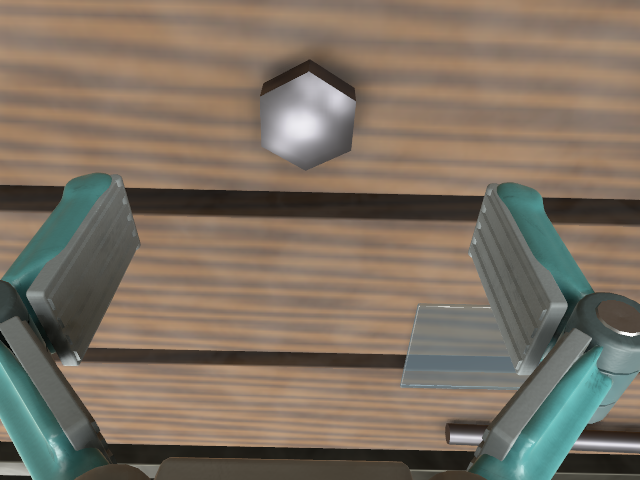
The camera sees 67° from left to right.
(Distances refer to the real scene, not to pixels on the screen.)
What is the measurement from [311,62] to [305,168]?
5.1 centimetres

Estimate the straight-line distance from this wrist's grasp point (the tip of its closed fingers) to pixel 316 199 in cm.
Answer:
17.1

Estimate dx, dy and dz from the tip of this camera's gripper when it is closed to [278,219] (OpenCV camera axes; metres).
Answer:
(-0.021, -0.005, 0.155)

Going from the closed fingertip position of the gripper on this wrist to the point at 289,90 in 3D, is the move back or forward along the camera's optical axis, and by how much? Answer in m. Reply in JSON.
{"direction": "forward", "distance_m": 0.085}

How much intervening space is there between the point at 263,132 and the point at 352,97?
4.6 centimetres

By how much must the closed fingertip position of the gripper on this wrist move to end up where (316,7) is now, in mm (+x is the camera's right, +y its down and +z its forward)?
(3, -96, 79)

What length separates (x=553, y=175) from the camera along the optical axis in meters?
0.27

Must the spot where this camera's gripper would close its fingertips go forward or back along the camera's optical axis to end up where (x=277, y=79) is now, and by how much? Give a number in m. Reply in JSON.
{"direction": "forward", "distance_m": 0.095}

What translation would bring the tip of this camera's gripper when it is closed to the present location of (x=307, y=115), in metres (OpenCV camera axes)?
(-0.002, -0.050, 0.088)

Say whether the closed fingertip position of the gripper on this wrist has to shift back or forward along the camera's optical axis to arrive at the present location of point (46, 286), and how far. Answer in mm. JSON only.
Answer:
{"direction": "back", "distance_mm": 40}

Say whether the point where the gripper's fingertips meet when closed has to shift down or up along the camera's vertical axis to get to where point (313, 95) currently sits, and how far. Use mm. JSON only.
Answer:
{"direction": "up", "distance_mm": 58}

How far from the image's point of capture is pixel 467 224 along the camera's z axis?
11.51 inches

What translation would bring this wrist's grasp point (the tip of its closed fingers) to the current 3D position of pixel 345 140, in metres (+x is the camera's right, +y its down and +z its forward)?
(0.017, -0.041, 0.100)

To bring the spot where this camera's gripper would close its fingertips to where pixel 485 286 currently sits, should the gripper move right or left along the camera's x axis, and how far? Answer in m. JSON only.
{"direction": "right", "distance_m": 0.048}

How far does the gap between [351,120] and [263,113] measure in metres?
0.04

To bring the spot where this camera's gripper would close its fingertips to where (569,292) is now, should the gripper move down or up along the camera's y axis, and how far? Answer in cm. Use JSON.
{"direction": "down", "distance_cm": 1.8}

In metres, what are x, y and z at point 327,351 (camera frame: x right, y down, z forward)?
(0.006, 0.086, 0.373)

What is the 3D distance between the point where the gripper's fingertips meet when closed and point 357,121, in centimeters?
12.8

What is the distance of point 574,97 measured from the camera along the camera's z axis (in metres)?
0.24

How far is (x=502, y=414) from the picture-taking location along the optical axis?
0.252 feet
